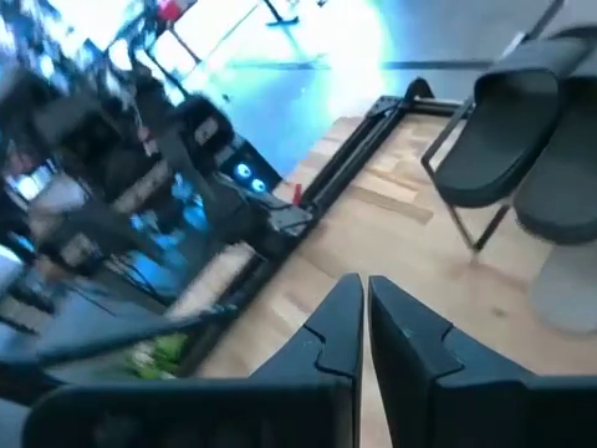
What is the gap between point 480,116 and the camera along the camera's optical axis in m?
0.410

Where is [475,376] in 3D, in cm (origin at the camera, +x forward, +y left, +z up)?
(5.8, -2.6, -2.2)

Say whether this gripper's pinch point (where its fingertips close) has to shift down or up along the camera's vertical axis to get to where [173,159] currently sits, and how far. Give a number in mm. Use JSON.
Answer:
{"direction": "up", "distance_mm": 75}

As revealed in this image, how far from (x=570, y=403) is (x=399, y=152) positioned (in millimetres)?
737

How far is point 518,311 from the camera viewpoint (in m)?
0.435

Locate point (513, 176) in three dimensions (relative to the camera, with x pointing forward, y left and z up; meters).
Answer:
(0.345, -0.191, 0.043)

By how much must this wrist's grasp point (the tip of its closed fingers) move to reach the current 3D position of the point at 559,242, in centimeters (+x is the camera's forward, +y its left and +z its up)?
(18.5, -17.9, 0.4)

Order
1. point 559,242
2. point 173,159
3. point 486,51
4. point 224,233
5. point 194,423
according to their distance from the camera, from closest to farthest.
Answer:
point 194,423 → point 559,242 → point 173,159 → point 224,233 → point 486,51

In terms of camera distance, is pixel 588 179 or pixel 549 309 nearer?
pixel 588 179

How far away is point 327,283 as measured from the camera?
0.663m

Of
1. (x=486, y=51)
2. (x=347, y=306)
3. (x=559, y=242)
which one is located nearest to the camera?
(x=347, y=306)

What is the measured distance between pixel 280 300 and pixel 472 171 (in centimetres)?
43.3

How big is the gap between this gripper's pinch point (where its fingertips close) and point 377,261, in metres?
0.512

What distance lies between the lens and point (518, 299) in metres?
0.443

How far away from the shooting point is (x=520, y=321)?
428 millimetres

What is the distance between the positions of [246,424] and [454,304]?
1.639ft

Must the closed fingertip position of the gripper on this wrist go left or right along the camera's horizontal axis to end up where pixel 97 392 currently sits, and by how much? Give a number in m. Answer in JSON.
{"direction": "left", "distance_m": 0.038}

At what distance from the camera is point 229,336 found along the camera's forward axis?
74.3 centimetres

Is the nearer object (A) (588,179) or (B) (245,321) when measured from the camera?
(A) (588,179)

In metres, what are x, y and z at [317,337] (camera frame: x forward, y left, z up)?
(0.070, -0.003, -0.020)

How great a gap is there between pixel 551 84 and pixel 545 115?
3.4 cm

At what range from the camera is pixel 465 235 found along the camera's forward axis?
0.527m

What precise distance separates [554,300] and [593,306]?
0.038 m

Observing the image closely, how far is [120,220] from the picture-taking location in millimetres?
369

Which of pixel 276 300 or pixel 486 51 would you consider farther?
pixel 486 51

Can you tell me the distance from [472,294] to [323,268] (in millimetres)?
258

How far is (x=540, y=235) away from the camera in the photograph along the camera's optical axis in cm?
30.4
